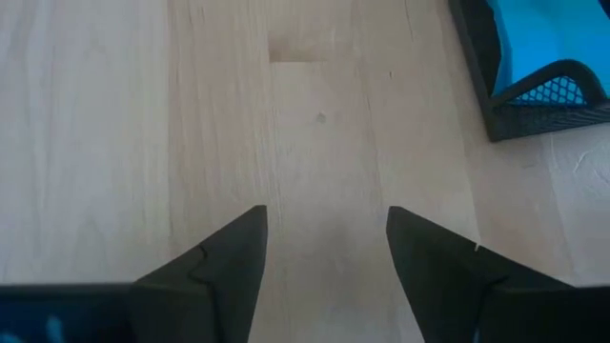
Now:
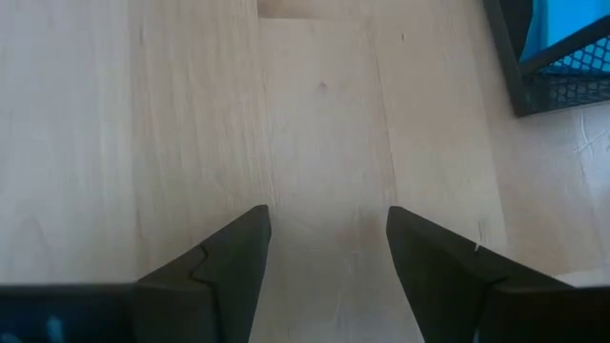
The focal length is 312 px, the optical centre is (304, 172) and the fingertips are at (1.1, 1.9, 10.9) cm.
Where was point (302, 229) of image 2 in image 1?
[303, 234]
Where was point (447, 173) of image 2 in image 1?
[428, 190]
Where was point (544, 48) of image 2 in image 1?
[510, 84]
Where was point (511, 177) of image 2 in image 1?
[486, 195]
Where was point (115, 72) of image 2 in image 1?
[156, 105]
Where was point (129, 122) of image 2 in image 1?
[166, 146]
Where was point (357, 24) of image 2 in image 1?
[351, 64]
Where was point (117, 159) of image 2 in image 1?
[157, 175]
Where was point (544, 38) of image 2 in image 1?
[510, 76]
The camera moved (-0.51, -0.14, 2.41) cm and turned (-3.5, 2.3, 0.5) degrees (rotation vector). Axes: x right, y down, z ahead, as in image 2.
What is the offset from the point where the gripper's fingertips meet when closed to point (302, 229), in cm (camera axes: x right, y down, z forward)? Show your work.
In image 1: (303, 234)
Lens distortion: small
With the camera's turn undone = (303, 234) rotated by (3.5, -2.3, -0.5) degrees = (291, 215)
Shift in y = 215 - 229 = -14 px
Pixels from centre = 215 - 172 = 43 px
Depth = (focal length · move down - pixels from centre · move ahead) / shift = (312 · (-0.14) - 43 · 2.41) / (-14) = (-43.68 - 103.63) / (-14) = -147.31 / (-14) = 10.5 cm
Right of the camera = (x - centre x) · depth / focal length = (302 - 304) · 10.5 / 312 = -0.1 cm
Down from the camera = (y - centre y) · depth / focal length = (229 - 172) · 10.5 / 312 = 1.9 cm
From the fingertips = (right, down, depth) - fingertips = (-0.1, 1.9, 10.5) - (1.1, 1.9, 10.9) = (-1.2, 0.0, -0.4) cm
Is that point where the fingertips would close? yes
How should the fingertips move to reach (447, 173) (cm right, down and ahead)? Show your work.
In image 1: (428, 190)
Lens distortion: small
With the camera's turn undone = (428, 190) rotated by (3.5, -2.3, -0.5) degrees = (414, 170)
Shift in x = 414 - 447 = -33 px
Pixels from centre = 414 - 304 = 110 px
Depth = (focal length · move right - pixels from centre · move ahead) / shift = (312 · (-0.51) - 110 · 2.41) / (-33) = (-159.12 - 265.1) / (-33) = -424.22 / (-33) = 12.9 cm
Right of the camera = (x - centre x) · depth / focal length = (447 - 304) · 12.9 / 312 = 5.9 cm
Down from the camera = (y - centre y) · depth / focal length = (173 - 172) · 12.9 / 312 = 0.0 cm
From the fingertips = (right, down, depth) - fingertips = (5.9, 0.0, 12.9) - (1.1, 1.9, 10.9) = (4.8, -1.9, 2.0) cm
Is that point where the fingertips would close? no
